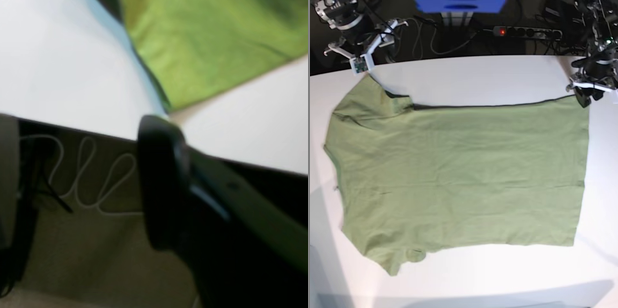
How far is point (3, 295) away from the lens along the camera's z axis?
3.072ft

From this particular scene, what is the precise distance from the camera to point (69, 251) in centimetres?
99.7

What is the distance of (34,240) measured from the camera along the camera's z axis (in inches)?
38.30

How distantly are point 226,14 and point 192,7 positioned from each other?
17 mm

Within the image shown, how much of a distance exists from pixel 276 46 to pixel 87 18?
0.096m

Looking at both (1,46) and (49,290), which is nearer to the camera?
(1,46)

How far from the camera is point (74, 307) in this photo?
100.4 cm

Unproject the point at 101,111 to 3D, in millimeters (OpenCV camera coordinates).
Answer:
(-28, -22, 166)

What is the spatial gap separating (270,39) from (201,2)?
39 millimetres

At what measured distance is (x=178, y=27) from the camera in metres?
0.168

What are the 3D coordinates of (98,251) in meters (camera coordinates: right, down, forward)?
(-0.183, 0.317, 1.016)

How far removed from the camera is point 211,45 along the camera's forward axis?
0.565 feet

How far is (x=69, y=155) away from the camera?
3.194ft

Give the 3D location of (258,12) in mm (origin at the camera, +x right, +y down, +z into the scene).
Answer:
(50, -70, 176)

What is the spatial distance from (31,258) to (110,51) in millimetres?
974

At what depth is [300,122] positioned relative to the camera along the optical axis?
18.8 centimetres

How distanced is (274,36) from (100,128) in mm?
98

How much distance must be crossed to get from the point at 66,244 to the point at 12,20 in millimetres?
941

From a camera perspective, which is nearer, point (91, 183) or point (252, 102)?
point (252, 102)

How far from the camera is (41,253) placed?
97.9cm

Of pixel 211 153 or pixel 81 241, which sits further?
pixel 81 241
